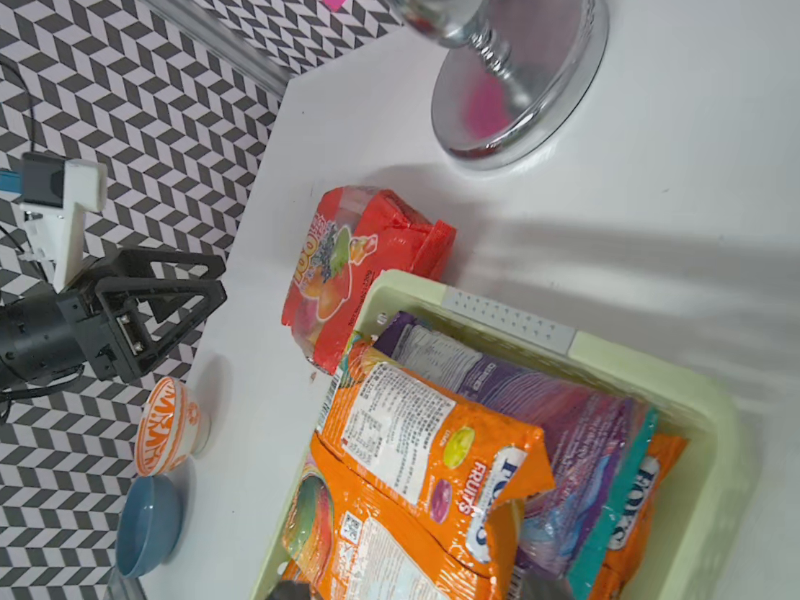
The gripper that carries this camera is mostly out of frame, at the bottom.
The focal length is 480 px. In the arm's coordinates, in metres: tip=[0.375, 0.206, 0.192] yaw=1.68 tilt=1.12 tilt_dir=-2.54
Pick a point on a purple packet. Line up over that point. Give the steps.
Purple packet: pixel (518, 390)
Spot straight below the gripper: (681, 577)
Gap right in the picture ≈ -0.034 m
Gap up in the picture ≈ 0.073 m
Picture right, in the arm's axes = (cos(yaw), sin(yaw)) = (cos(1.68), sin(1.68)) = (-0.109, 0.994)
Picture up, in the arm's axes = (-sin(yaw), cos(yaw)) = (-0.994, -0.109)
Move = gap right · picture right + gap up · picture up = -0.034 · (-0.109, 0.994) + 0.073 · (-0.994, -0.109) = (-0.069, -0.042) m
New position = tip + move = (0.375, 0.206) + (-0.069, -0.042) = (0.306, 0.164) m
Distance to move = √((-0.069)² + (-0.042)²) = 0.081 m
Already lined up (within 0.02 m)? 0.081 ≥ 0.02, so no
